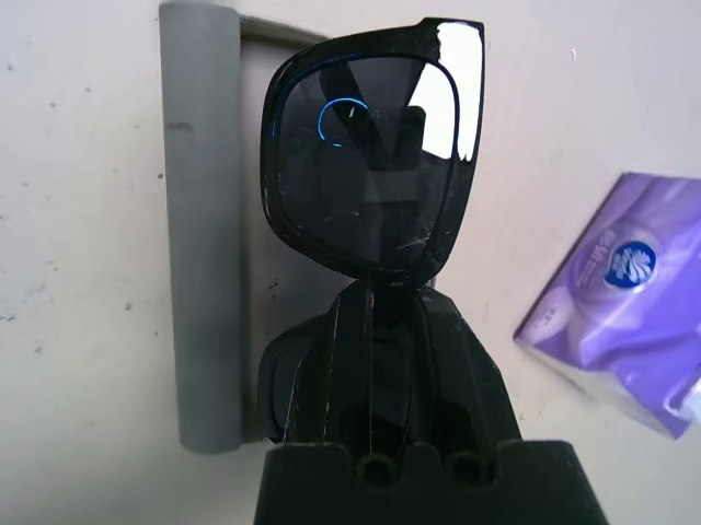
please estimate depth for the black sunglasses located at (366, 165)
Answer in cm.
11.1cm
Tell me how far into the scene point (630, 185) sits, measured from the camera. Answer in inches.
9.6in
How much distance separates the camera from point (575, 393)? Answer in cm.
30.3cm
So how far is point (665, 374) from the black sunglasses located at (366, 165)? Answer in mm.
202mm
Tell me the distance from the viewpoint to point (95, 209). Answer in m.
0.141m
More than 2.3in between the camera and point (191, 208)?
yes
